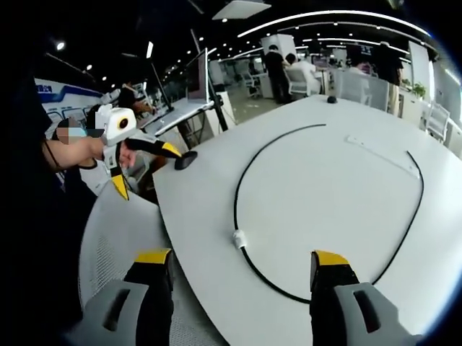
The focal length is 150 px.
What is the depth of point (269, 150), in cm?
45.9
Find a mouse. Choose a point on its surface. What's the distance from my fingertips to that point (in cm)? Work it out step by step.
Where the fingertips would meet: at (241, 248), depth ≈ 12.5 cm
Mouse: at (183, 161), depth ≈ 49.4 cm
Ahead = object depth - fingertip depth = 49.4 - 12.5 = 36.9 cm
Right of the fingertips ≈ -18.6 cm
Down from the fingertips ≈ -12.0 cm
Total distance = sqrt(ahead^2 + right^2 + down^2) = sqrt(36.9^2 + (-18.6)^2 + (-12.0)^2) = 43.0 cm
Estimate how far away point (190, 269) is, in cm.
23.3
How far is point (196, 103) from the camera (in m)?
0.637
